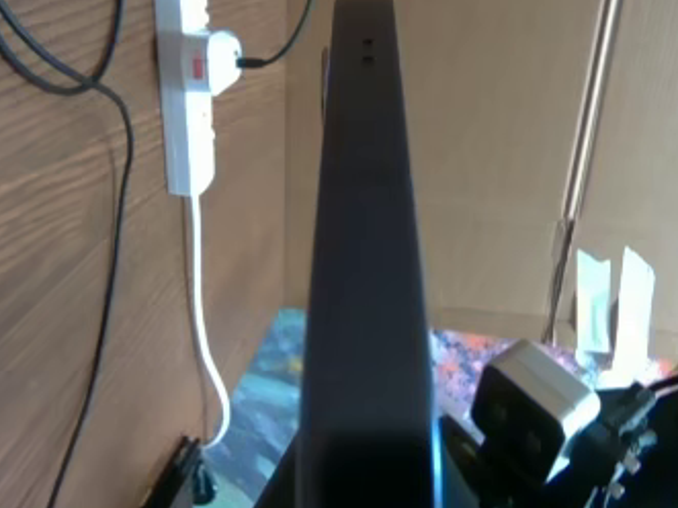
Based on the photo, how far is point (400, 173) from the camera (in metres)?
0.091

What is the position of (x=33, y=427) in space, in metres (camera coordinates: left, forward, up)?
(0.204, 0.465, -0.116)

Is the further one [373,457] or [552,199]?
[552,199]

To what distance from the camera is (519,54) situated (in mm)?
888

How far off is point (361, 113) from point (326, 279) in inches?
1.40

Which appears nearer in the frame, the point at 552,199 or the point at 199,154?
the point at 199,154

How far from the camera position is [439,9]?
88.7 centimetres

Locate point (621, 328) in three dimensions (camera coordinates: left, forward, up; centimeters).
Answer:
(-44.5, 102.9, -11.8)

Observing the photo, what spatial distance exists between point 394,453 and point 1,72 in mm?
397

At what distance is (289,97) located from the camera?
38.70 inches

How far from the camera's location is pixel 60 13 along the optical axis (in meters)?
0.429

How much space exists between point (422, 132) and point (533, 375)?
2.419 feet

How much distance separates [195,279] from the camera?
0.701m

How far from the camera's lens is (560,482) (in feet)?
0.852

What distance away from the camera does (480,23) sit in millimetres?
883

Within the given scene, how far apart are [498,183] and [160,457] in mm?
586

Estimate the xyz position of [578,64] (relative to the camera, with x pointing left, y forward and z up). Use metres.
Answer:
(-0.328, 0.879, 0.259)

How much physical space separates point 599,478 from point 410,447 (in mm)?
222

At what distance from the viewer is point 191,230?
0.689 metres

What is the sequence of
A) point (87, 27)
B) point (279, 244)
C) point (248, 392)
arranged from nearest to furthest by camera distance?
point (87, 27) < point (279, 244) < point (248, 392)

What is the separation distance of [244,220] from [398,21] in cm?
34.7

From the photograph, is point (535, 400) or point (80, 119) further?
point (80, 119)

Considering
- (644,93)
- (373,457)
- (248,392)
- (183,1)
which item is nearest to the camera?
(373,457)
